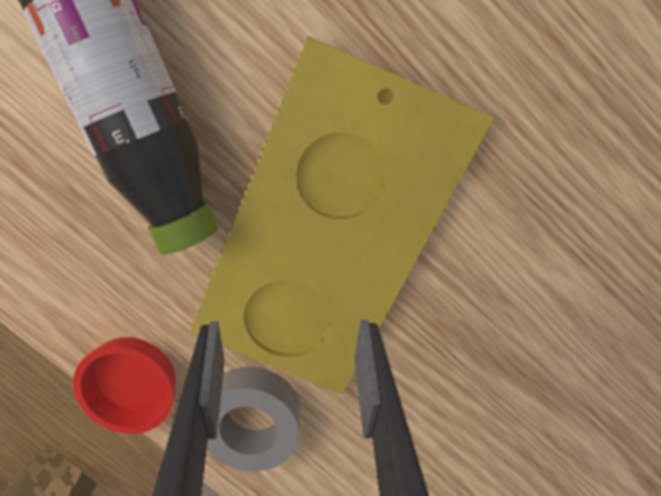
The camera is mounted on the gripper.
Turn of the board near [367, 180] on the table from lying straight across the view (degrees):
66 deg
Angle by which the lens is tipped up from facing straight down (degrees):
22 deg
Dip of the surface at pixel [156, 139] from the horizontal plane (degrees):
37 deg
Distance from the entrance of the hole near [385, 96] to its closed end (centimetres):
0.4 centimeters
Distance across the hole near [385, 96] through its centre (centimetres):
0.7 centimeters
